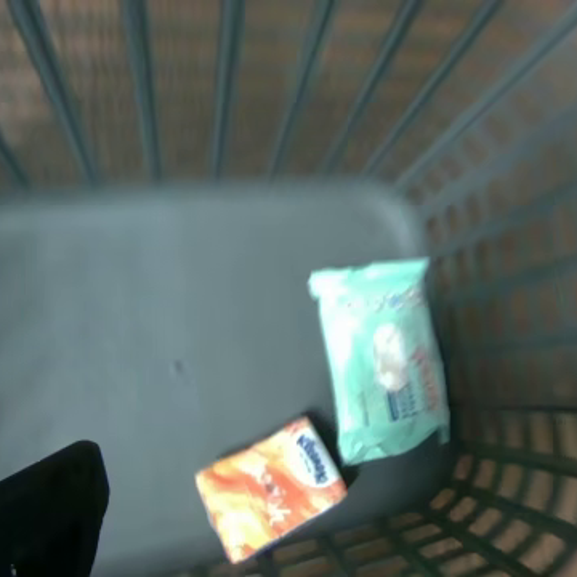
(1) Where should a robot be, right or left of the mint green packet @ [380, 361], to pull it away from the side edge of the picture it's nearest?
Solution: left
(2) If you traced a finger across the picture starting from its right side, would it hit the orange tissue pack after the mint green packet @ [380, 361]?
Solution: yes
